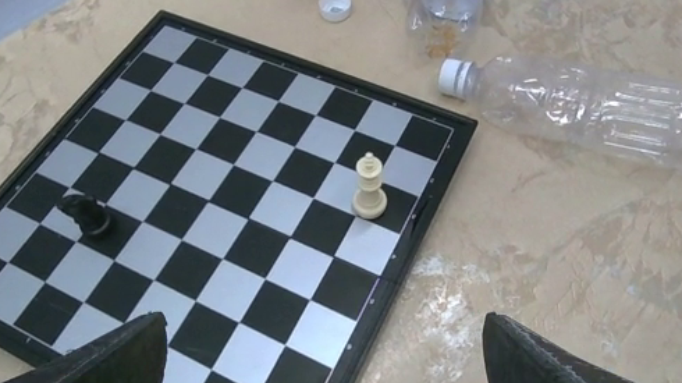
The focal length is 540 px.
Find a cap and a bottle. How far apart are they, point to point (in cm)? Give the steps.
Cap: at (453, 71), depth ≈ 45.4 cm
Bottle: at (642, 119), depth ≈ 39.5 cm
Difference across the image ≈ 13.9 cm
Depth difference = 45.4 - 39.5 = 5.9 cm
Straight-line distance = √(difference across the image² + depth difference²) = √(13.9² + 5.9²) = 15.1 cm
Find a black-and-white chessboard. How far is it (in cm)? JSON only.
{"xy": [219, 144], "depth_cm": 43.4}
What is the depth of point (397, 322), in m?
0.386
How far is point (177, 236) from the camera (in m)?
0.397
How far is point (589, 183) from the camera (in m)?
0.435
